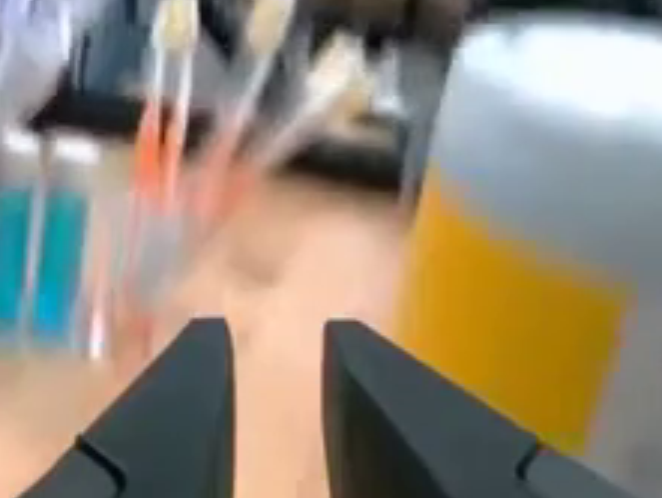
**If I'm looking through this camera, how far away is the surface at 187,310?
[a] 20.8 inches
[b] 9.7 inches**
a

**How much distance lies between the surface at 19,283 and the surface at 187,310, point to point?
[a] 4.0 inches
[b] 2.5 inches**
a

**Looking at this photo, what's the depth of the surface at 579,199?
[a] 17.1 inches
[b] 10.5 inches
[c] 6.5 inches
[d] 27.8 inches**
c

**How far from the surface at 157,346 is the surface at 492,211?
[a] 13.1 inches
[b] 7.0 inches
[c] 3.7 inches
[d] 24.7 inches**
a

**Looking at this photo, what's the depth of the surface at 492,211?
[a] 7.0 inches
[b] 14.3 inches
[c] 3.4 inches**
a

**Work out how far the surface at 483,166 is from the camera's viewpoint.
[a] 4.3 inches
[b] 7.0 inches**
b

